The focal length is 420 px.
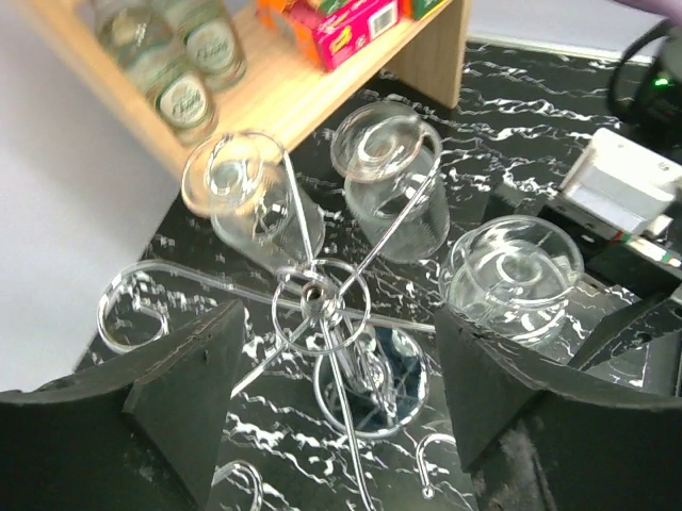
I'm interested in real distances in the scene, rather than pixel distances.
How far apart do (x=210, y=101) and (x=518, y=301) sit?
0.357 metres

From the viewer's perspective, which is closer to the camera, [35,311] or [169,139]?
[169,139]

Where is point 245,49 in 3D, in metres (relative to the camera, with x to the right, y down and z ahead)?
(-0.113, -0.246, 0.482)

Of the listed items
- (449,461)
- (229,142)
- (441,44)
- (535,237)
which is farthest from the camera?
(441,44)

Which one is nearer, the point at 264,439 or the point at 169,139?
the point at 169,139

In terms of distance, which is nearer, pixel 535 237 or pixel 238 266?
pixel 535 237

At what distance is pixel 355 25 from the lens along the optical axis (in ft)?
1.380

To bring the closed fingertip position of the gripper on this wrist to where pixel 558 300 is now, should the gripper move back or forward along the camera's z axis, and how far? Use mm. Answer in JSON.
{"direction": "forward", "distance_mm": 46}

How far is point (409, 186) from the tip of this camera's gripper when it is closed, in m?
0.135

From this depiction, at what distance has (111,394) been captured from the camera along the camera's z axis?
6.6 centimetres

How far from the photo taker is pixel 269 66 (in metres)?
0.466

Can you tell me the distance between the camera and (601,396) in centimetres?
6.8

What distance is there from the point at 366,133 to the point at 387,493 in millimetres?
412

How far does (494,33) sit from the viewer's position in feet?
2.334

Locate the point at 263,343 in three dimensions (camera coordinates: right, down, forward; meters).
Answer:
(-0.108, 0.115, 0.569)

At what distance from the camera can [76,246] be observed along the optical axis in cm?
54.2

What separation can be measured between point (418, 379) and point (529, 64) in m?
0.538

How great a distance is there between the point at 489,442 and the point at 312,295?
0.144 meters

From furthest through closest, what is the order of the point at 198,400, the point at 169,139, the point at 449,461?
the point at 449,461 → the point at 169,139 → the point at 198,400

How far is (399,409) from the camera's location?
50.2 cm

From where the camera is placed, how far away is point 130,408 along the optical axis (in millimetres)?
70

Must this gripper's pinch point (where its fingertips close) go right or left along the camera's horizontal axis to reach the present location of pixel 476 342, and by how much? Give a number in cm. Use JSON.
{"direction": "right", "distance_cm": 3.6}

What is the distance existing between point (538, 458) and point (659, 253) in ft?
0.731

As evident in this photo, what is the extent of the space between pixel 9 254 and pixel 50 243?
4.8cm

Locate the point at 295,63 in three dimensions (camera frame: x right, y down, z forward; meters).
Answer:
(-0.052, -0.218, 0.460)

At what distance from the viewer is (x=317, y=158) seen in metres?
0.672

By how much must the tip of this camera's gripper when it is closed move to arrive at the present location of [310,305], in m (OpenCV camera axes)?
(-0.015, 0.005, 0.074)
